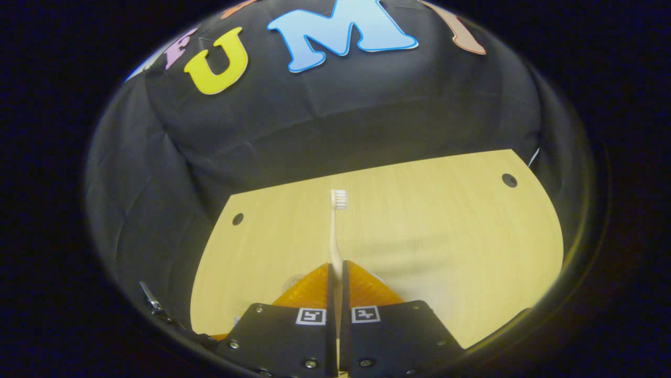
Need depth of the point at (325,152) from the camera.
Options: 25.8 cm | 106.2 cm | 215.3 cm | 52.3 cm
Answer: 52.3 cm
Compare the depth of the point at (347,231) and the point at (277,203); which is closer to the camera?
Options: the point at (347,231) | the point at (277,203)
Answer: the point at (347,231)
Tell me how far into the scene the point at (219,123) sits, measured from the camera.
Options: 47.3 cm | 12.0 cm | 23.8 cm | 93.9 cm
Answer: 47.3 cm
Depth reading at the point at (441,243)?
Options: 19.4 cm | 27.6 cm
Answer: 27.6 cm
